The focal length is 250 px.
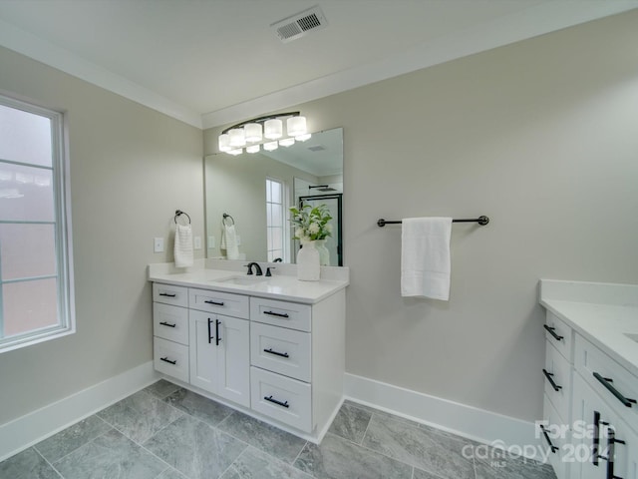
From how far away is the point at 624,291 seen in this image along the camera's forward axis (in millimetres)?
1182

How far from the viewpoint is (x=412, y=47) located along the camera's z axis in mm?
1552

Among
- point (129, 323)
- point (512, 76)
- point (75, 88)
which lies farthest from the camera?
point (129, 323)

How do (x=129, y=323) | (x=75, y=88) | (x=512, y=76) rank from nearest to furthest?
(x=512, y=76)
(x=75, y=88)
(x=129, y=323)

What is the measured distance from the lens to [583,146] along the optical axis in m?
1.25

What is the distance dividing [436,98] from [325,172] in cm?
85

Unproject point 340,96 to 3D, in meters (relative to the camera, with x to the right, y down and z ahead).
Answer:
(0.16, -1.06, 1.82)

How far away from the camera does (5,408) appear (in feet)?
4.48

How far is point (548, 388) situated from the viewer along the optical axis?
50.8 inches

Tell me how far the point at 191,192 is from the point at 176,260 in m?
0.69

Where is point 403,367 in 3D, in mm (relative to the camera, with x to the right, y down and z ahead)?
(573, 871, 1672)

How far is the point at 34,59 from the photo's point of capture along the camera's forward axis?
1.44 meters

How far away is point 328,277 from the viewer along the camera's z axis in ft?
6.12

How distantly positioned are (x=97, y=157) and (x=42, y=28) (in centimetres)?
70

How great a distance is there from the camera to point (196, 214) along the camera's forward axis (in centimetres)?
244

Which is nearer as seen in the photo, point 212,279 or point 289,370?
point 289,370

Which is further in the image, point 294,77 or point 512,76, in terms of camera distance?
point 294,77

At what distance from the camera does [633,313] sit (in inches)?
43.4

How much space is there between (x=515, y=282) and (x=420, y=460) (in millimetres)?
1108

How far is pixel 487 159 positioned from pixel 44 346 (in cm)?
288

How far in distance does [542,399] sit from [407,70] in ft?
6.92

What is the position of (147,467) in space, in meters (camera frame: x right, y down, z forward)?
(-0.91, 1.20, 1.30)
